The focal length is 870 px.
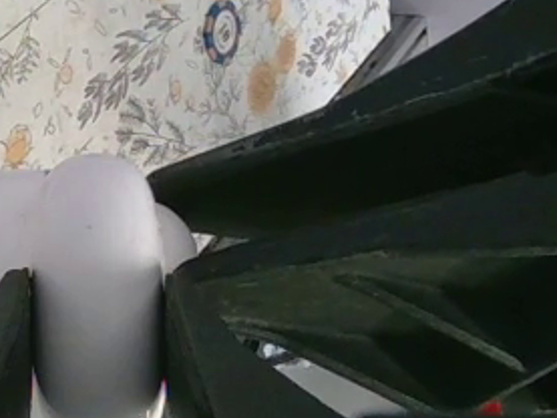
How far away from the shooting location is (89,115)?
1.446 feet

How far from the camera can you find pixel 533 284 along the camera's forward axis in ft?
0.610

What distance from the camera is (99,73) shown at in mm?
442

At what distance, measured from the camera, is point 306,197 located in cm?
18.8

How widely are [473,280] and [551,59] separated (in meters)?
0.046

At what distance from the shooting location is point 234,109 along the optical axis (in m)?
0.575

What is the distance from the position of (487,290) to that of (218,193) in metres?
0.057

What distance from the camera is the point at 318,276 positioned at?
0.552 ft

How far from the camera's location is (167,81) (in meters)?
0.499

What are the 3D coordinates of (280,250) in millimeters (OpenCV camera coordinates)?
(0, 8, 166)

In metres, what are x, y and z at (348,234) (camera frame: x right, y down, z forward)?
(0.012, 0.004, 0.166)

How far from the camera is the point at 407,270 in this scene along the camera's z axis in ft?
0.566

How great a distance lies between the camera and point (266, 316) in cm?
17.8

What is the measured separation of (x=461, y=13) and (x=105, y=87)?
1.633 ft

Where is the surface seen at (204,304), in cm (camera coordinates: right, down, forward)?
(-1.1, 1.4, 12.6)

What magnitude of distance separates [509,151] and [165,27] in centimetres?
33.0
